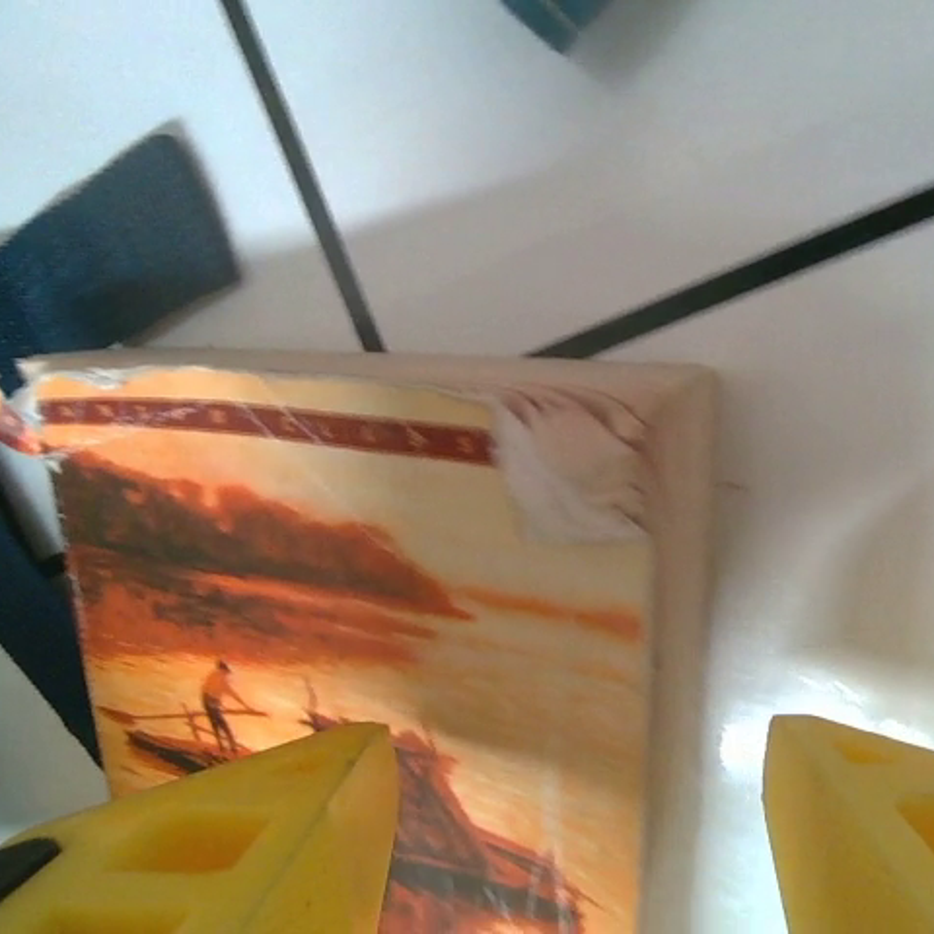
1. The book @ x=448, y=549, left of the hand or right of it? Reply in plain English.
Left!
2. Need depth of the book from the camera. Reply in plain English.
The camera is 4 in from the book.
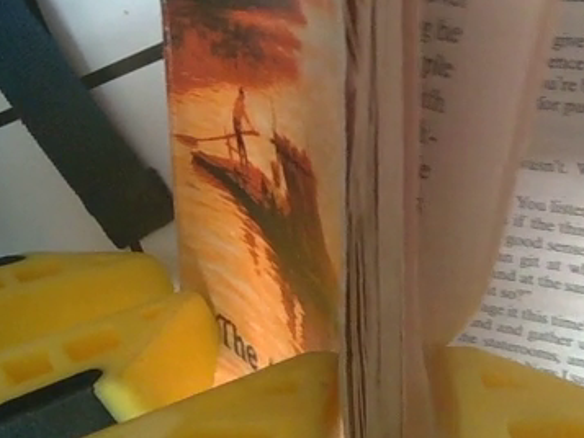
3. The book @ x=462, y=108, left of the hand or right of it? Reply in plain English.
Right!
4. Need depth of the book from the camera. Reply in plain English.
The camera is 5 in from the book.
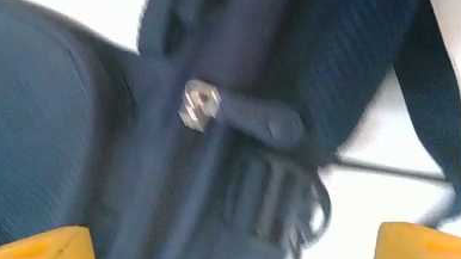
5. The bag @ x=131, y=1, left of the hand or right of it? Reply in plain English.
Left!
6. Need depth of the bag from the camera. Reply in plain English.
The camera is 7 in from the bag.
